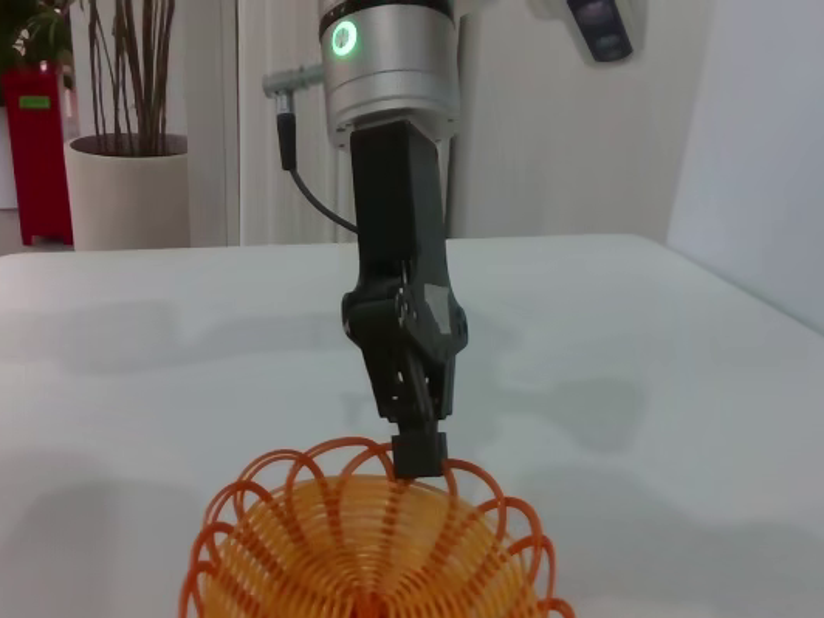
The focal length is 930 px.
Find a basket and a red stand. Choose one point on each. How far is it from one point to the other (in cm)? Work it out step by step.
Basket: pixel (364, 607), depth ≈ 35.8 cm
Red stand: pixel (31, 89), depth ≈ 296.5 cm
Offset across the image ≈ 139.5 cm
Depth offset = 296.5 − 35.8 = 260.7 cm
Distance = √(offset across the image² + depth offset²) = √(139.5² + 260.7²) = 295.7 cm
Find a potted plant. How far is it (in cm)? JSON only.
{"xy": [127, 169], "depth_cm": 231.0}
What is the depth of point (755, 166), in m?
0.74
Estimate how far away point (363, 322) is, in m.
0.36
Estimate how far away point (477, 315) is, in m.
0.69
